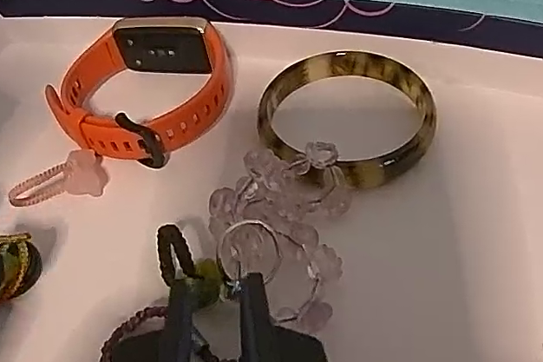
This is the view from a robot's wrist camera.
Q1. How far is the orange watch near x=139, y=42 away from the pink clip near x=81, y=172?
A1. Around 62 millimetres, point to point.

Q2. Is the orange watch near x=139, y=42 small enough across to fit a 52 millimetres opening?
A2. No

